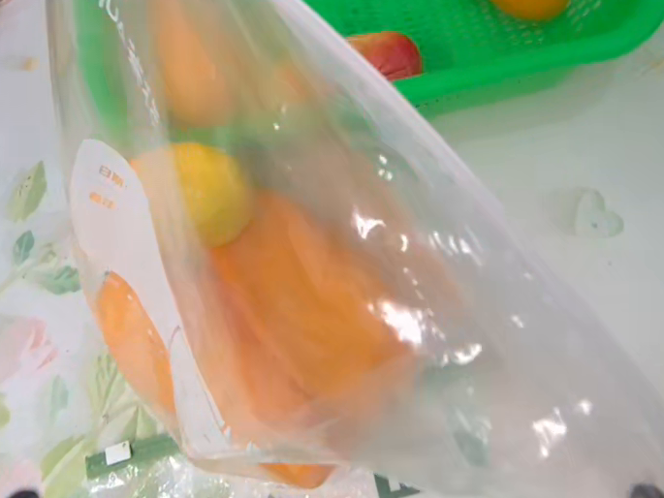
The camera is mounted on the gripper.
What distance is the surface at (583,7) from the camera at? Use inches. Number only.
18.0
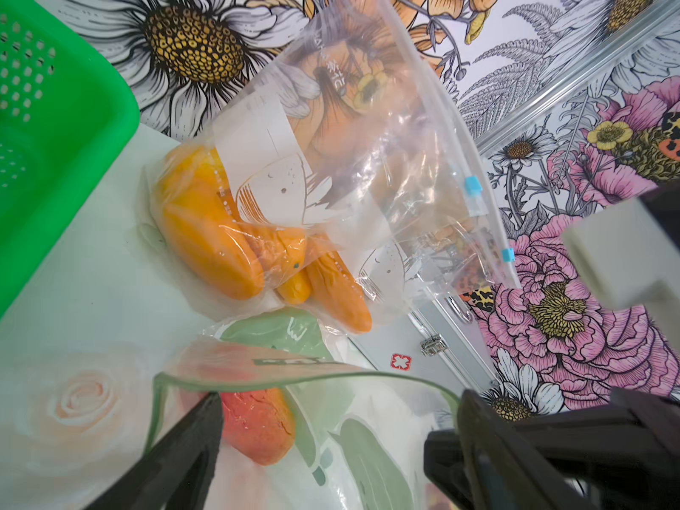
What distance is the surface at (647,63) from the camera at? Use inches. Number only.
21.3
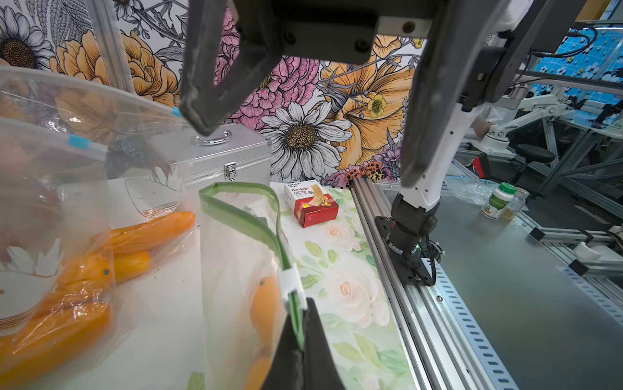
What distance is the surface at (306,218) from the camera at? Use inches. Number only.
21.9
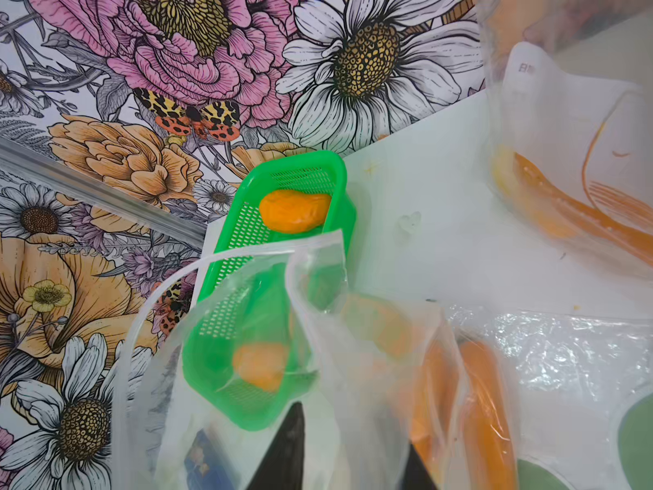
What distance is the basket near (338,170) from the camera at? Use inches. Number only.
15.4
